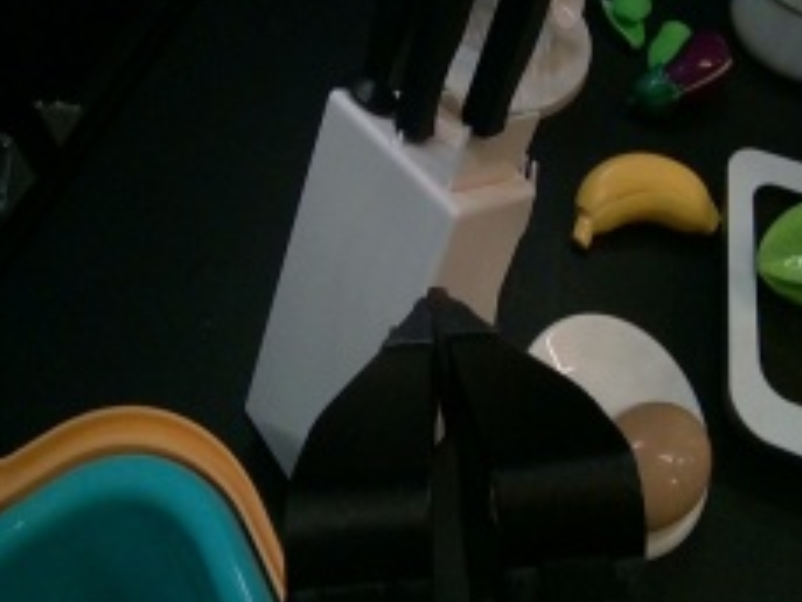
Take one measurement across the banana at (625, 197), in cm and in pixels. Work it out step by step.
Physical span ~ 7.8 cm
Edges: (575, 203), (704, 188)
Span in pixels = sqrt((704 - 575)**2 + (203 - 188)**2) = 130 px
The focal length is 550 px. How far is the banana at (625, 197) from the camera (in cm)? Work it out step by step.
Distance = focal length * physical span / span in pixels = 550 * 7.8 / 130 = 33.0 cm
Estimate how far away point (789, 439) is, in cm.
25.2
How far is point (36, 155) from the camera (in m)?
0.338
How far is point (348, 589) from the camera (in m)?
0.070
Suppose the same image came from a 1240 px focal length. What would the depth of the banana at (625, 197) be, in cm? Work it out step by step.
Distance = focal length * physical span / span in pixels = 1240 * 7.8 / 130 = 74.4 cm
